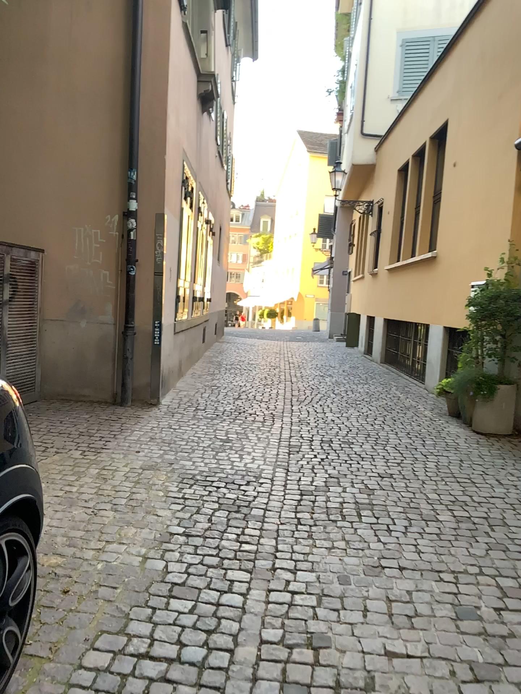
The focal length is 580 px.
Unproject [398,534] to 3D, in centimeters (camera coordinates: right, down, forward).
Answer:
(78, 109, 322)

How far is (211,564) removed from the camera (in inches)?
108

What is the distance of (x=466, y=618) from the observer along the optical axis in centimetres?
238

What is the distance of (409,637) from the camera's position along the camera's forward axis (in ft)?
7.29

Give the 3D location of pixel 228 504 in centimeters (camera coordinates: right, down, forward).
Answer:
(-19, 102, 356)

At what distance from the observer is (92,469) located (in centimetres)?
400

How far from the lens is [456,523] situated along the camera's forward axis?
3.41 metres

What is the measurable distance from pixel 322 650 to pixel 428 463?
2.76 meters

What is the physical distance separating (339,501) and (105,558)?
5.19 ft

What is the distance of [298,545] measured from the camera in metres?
3.02

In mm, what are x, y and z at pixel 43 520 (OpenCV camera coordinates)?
(-1148, 963, 3068)

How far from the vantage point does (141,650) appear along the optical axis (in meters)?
2.07

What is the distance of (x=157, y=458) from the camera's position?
445 centimetres

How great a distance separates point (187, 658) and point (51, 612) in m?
0.59

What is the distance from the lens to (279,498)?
3.72 metres
